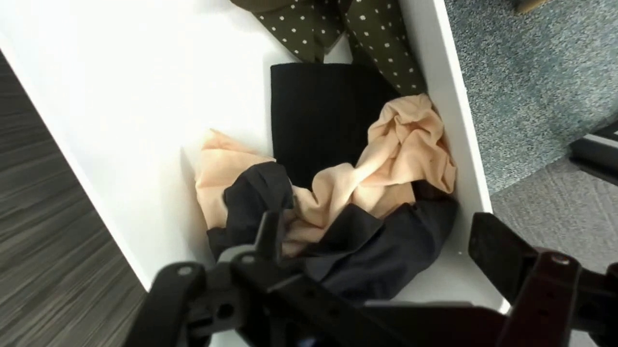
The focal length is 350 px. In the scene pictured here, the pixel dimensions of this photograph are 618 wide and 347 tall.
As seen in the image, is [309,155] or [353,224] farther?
[309,155]

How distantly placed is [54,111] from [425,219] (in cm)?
31.4

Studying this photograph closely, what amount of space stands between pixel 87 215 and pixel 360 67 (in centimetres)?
38.5

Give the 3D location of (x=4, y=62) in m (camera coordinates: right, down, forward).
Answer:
(-0.381, -0.141, 0.442)

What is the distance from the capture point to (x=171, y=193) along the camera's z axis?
0.377 m

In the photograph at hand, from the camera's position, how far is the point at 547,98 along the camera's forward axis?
40.01 inches

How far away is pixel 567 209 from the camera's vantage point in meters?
1.114

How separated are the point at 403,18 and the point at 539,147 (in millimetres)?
967

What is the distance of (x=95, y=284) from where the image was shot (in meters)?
0.421

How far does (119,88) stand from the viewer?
1.166ft

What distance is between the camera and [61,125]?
0.266 metres

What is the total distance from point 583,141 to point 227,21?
3.613 ft

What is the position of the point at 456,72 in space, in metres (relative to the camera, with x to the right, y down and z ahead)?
(0.097, -0.069, 0.235)

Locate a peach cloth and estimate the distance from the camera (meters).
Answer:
(338, 187), 0.326 meters

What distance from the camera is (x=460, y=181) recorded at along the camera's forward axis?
30.3 centimetres

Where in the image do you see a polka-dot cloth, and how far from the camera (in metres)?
(386, 48), 0.296 metres

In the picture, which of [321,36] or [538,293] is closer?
[538,293]

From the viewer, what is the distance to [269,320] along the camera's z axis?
98 millimetres

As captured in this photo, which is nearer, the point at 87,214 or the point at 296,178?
the point at 296,178
